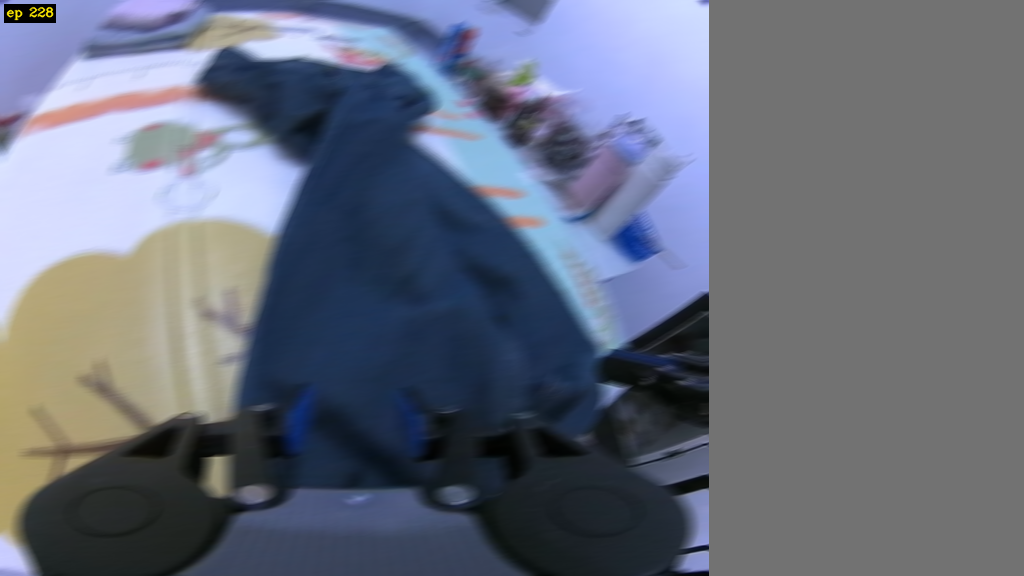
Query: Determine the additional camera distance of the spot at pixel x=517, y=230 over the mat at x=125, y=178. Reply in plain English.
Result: The extra depth of the spot at pixel x=517, y=230 over the mat at x=125, y=178 is 16.2 cm.
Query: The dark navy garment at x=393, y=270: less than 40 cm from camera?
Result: Yes
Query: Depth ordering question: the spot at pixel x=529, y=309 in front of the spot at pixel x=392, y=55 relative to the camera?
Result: Yes
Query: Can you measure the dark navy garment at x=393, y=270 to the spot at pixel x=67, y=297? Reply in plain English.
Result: The straight-line distance between the dark navy garment at x=393, y=270 and the spot at pixel x=67, y=297 is 29.1 cm.
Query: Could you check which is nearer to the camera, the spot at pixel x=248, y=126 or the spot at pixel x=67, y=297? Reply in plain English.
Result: Comparing how far the spot at pixel x=248, y=126 and the spot at pixel x=67, y=297 are from the camera, the nearer is the spot at pixel x=67, y=297.
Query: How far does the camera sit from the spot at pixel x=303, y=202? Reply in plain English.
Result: The distance from the camera to the spot at pixel x=303, y=202 is 31.6 cm.
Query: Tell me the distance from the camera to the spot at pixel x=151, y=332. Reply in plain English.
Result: The range from the camera to the spot at pixel x=151, y=332 is 23.2 cm.
